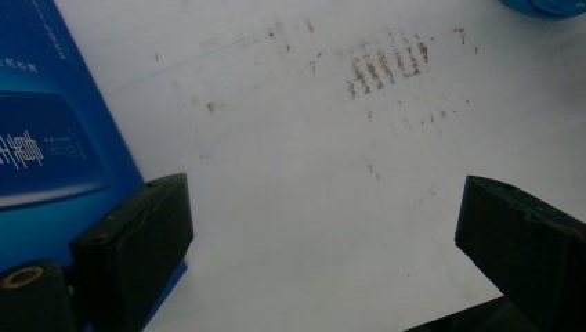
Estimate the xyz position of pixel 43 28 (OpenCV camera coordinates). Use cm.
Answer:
(-17.2, -9.5, 20.6)

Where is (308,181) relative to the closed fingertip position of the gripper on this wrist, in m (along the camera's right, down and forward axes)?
(0.004, 0.006, 0.146)

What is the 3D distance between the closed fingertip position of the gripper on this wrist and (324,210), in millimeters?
155

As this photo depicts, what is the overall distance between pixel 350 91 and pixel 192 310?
24.1 cm

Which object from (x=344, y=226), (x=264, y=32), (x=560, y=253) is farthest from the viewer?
(x=344, y=226)

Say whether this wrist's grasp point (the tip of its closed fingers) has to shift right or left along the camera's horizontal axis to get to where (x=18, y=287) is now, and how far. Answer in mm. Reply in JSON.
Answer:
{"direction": "left", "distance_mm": 55}

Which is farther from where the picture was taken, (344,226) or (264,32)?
(344,226)

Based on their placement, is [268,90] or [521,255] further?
[268,90]

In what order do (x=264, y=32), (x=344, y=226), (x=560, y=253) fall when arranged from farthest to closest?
(x=344, y=226)
(x=264, y=32)
(x=560, y=253)

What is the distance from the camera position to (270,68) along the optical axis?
244mm

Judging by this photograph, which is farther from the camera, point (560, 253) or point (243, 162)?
point (243, 162)

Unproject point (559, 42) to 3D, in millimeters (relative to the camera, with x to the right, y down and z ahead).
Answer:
(219, -102, 246)

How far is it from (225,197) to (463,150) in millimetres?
210

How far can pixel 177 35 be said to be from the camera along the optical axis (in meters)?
0.24

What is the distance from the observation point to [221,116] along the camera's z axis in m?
0.25

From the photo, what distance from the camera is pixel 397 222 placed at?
0.876ft

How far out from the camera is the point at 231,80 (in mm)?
245

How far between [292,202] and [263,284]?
0.266 ft

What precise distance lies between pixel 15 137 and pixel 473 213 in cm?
20.7

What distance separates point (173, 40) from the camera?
0.24 metres

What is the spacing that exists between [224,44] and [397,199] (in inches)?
7.70

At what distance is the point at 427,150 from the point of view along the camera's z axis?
258 millimetres

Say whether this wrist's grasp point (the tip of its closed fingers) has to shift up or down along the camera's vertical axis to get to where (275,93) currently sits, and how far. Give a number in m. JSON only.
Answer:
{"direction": "up", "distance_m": 0.068}

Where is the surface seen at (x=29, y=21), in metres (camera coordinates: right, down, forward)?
(-0.173, -0.095, 0.196)

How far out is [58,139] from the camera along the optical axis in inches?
7.05

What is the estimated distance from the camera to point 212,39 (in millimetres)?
240

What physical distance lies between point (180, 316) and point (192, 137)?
16.6 centimetres
